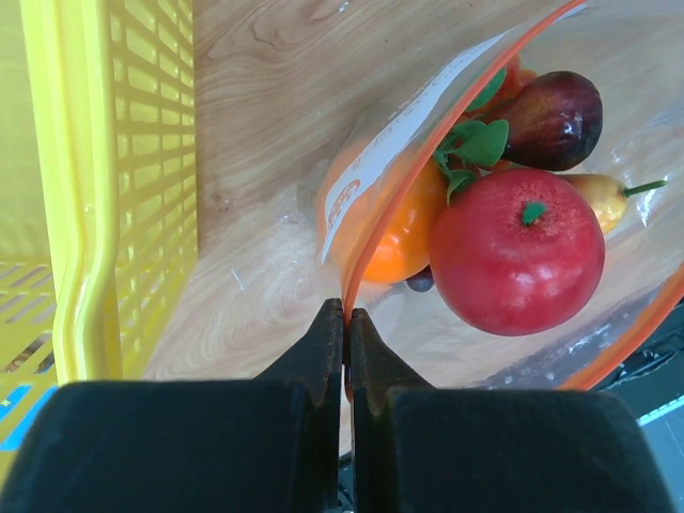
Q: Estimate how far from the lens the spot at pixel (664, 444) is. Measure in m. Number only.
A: 0.442
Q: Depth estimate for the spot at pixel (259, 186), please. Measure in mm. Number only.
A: 349
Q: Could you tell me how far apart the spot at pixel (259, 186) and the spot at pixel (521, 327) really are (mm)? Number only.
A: 242
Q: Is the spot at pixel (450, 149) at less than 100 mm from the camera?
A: nope
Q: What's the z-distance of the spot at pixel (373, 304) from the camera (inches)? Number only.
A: 15.1
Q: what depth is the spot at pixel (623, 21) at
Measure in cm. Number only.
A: 32.9
